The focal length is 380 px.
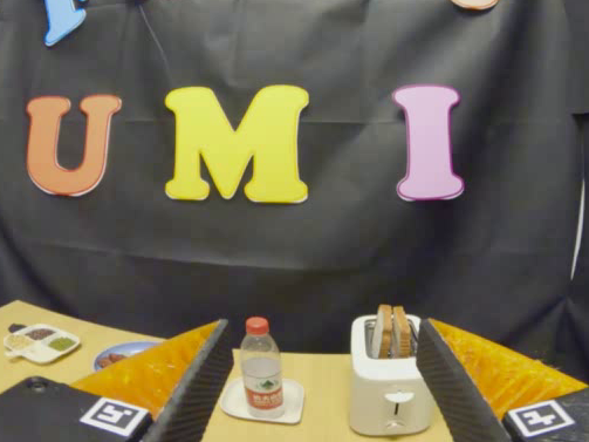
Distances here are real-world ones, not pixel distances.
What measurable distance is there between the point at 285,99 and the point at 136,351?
0.710 metres

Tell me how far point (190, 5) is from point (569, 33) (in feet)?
3.185

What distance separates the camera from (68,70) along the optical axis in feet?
2.666

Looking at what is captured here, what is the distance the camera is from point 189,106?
0.807 metres

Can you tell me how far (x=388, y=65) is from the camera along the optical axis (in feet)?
2.477

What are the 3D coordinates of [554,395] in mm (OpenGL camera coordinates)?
(71, -63, -77)

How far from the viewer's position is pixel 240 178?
82.9cm

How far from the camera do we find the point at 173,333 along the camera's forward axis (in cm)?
90.9

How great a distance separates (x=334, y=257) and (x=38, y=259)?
844mm

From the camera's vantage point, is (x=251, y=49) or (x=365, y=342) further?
(x=251, y=49)

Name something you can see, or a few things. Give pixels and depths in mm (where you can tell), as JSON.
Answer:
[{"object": "water bottle", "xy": [261, 368]}, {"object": "divided snack tray", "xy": [41, 341]}, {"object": "blue dish", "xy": [123, 352]}, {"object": "white toaster", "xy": [388, 388], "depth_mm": 430}]

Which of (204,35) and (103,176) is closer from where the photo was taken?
(204,35)

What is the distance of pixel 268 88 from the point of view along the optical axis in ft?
2.583

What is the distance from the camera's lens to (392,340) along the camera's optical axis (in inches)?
20.60

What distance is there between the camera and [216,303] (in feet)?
2.898

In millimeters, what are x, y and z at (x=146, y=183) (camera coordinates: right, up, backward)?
(-352, 90, -846)

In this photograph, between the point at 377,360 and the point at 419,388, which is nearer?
the point at 419,388

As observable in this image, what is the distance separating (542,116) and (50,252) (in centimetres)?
133.6
